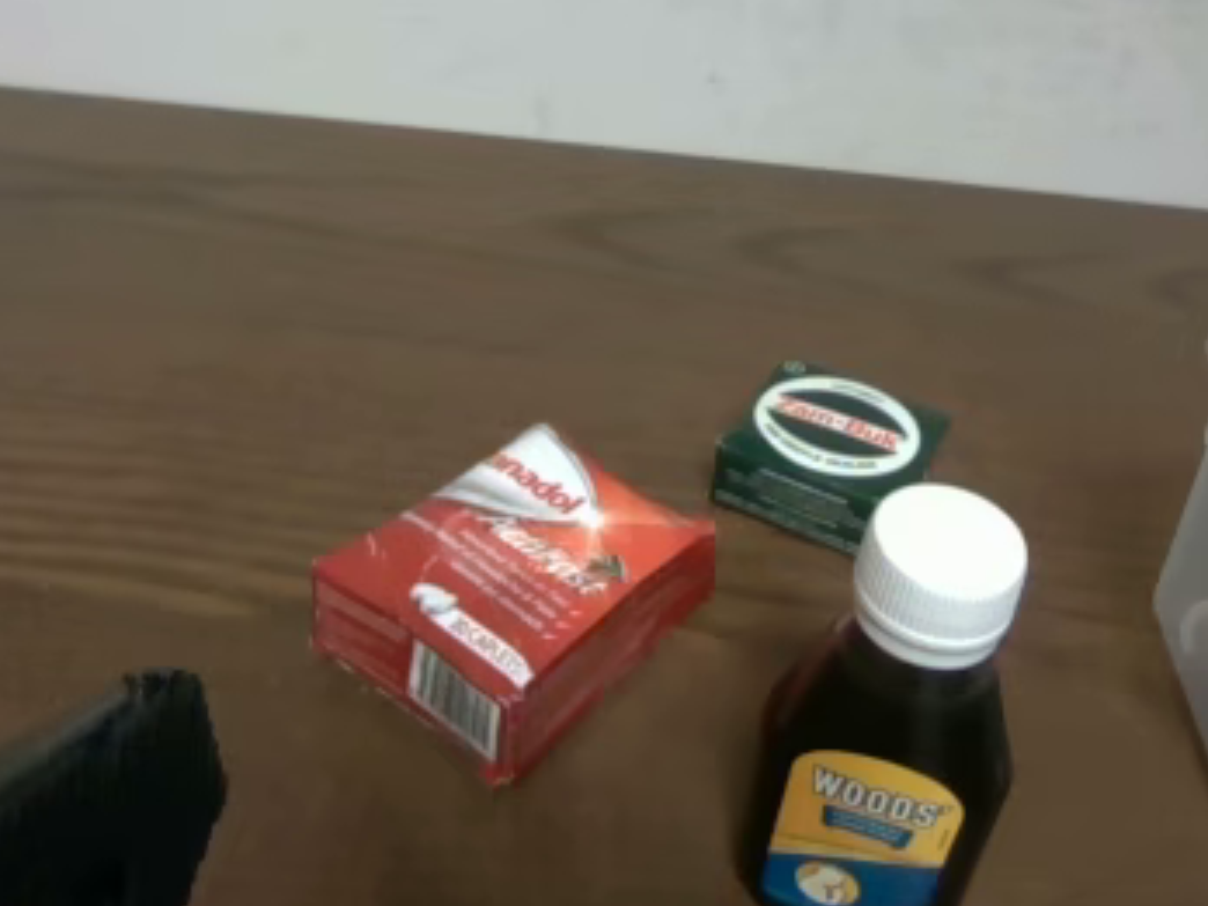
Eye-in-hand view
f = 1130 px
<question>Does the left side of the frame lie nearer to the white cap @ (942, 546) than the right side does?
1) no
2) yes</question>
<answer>1</answer>
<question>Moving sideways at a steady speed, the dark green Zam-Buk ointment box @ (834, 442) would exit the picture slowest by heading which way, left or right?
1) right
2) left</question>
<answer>2</answer>
